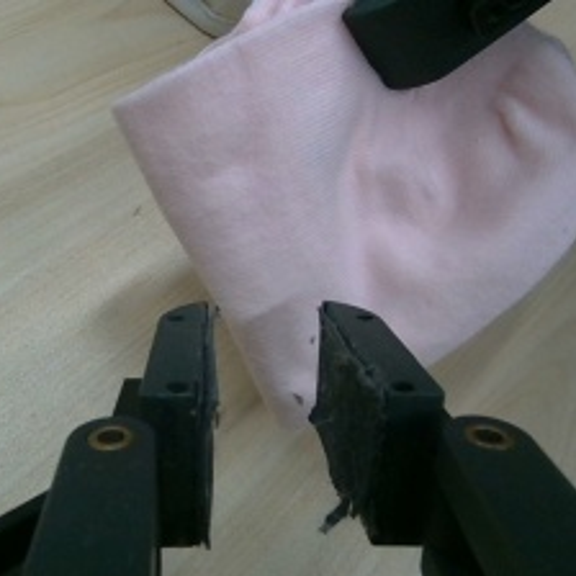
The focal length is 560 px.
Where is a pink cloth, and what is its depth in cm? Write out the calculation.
Position in the image: (374, 199)
Endpoints: (194, 263), (569, 61)
Size in the image = √((569 - 194)² + (263 - 61)²) = 426 px
Actual size ≈ 9.4 cm
Depth = focal length · actual size / size in the image = 560 · 9.4 / 426 = 12.4 cm
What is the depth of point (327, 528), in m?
0.138
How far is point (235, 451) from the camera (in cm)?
14.2
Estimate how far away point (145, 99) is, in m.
0.106
